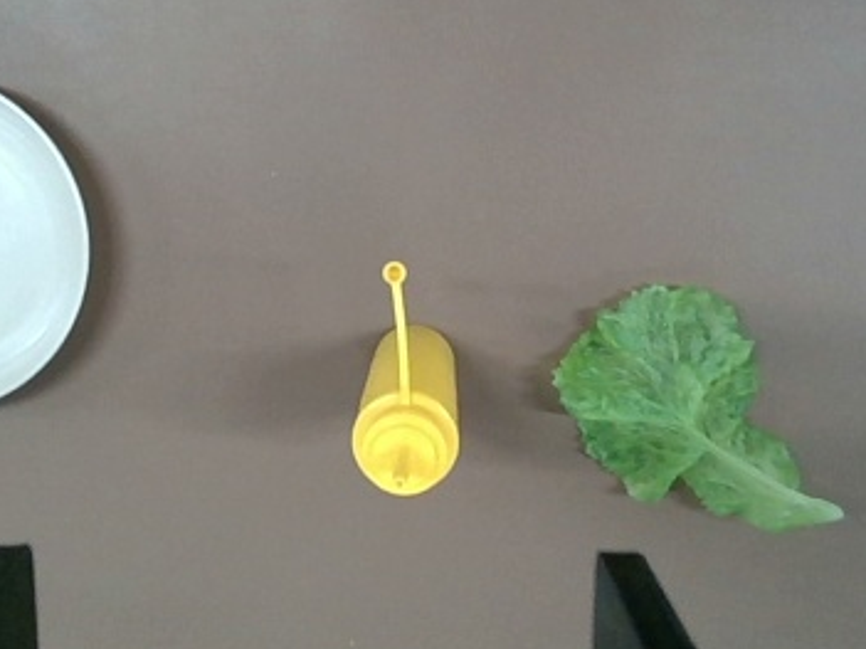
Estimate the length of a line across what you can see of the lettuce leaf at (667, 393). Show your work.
Actual span ≈ 13.5 cm
Edge pixels: (620, 305), (732, 514)
Apparent span = √((732 − 620)² + (514 − 305)²) = 237 px
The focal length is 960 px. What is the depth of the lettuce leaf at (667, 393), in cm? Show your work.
Distance = focal length × actual span ÷ apparent span = 960 × 13.5 ÷ 237 = 54.7 cm
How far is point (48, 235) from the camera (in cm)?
55.6
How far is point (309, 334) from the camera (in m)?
0.564
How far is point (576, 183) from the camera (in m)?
0.545
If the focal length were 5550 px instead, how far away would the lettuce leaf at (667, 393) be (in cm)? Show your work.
Distance = focal length × actual span ÷ apparent span = 5550 × 13.5 ÷ 237 = 316.1 cm
